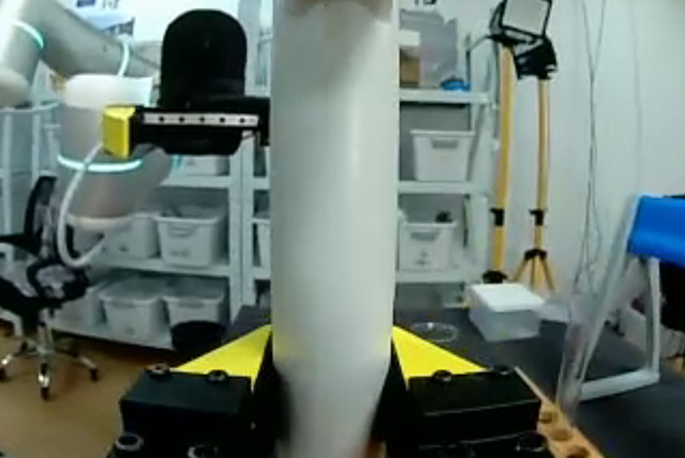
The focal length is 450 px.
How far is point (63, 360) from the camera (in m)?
1.866
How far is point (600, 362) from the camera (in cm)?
56.1
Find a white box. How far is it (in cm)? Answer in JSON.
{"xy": [441, 149], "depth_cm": 202.4}
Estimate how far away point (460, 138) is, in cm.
200.8
